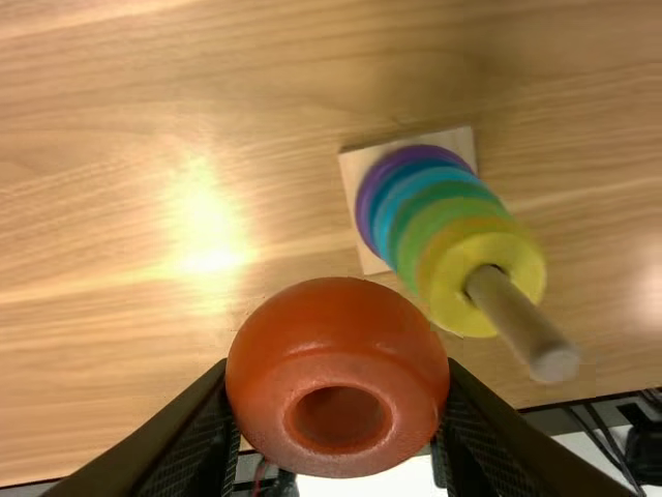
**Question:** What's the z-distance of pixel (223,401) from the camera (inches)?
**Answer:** It's about 3.3 inches away.

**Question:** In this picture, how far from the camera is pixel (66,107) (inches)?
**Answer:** That's 9.9 inches.

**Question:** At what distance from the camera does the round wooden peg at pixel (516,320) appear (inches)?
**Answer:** Depth: 4.7 inches.

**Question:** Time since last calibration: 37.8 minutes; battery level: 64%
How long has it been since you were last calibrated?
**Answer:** It has been 37.8 minutes since my last calibration.

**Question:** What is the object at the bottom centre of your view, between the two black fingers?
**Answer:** An orange-red toy ring

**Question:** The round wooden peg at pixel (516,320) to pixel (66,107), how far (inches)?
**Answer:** My estimate is 11.0 inches.

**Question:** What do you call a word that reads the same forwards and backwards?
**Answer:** A palindrome

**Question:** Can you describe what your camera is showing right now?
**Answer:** My gripper is holding an orange-red ring over a wooden surface, beside a stack of colourful rings on a wooden peg with a square base.

